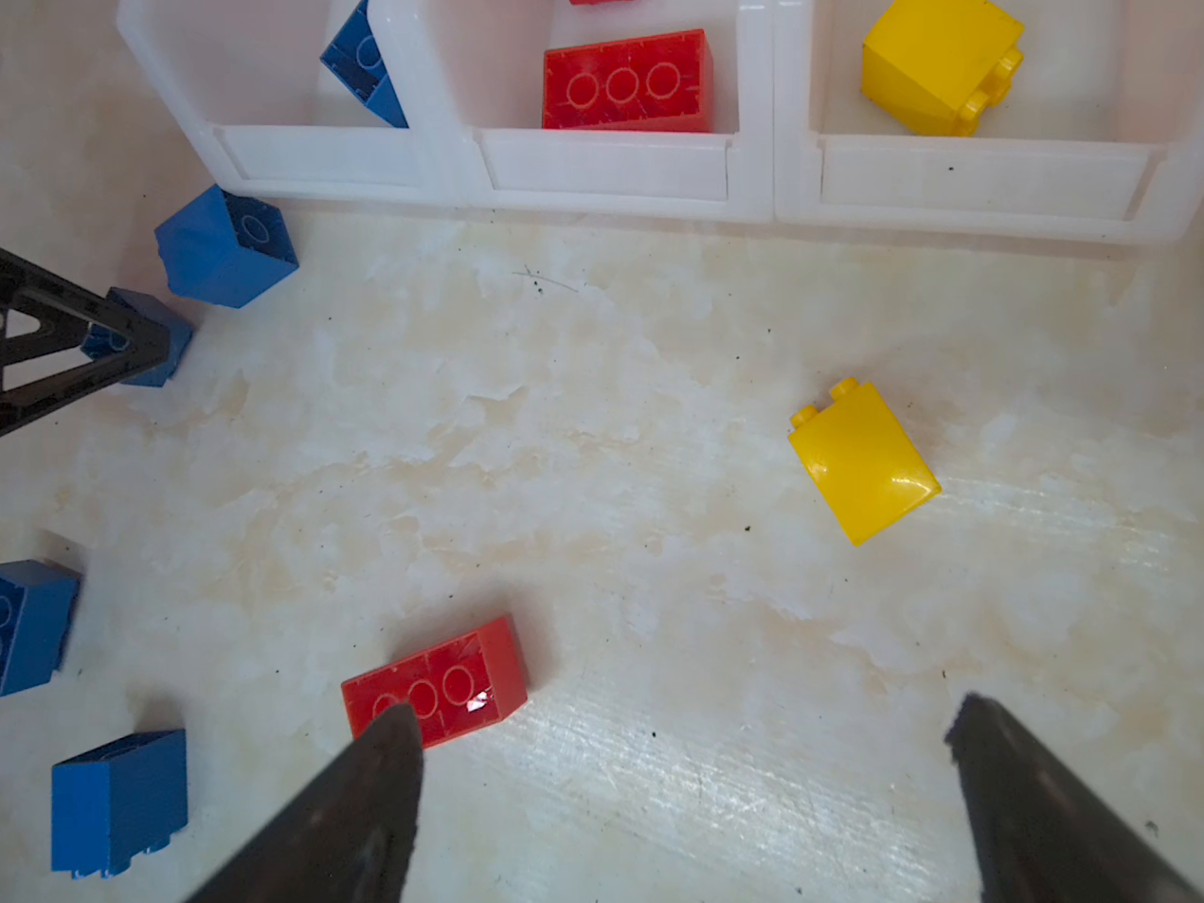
Relative to where the four-stud yellow brick at (x=941, y=50) is in the frame, is the yellow square brick at (x=859, y=457) up or down? -> Down.
Does the yellow square brick at (x=859, y=457) come in narrower than 0.74in? Reply YES or NO. -> NO.
hey, quick one: which side does the four-stud yellow brick at (x=941, y=50) need to scoot toward to be centred horizontally in the picture? -> Left.
hey, quick one: which side does the yellow square brick at (x=859, y=457) need to scoot toward to be centred horizontally in the picture? -> Left.
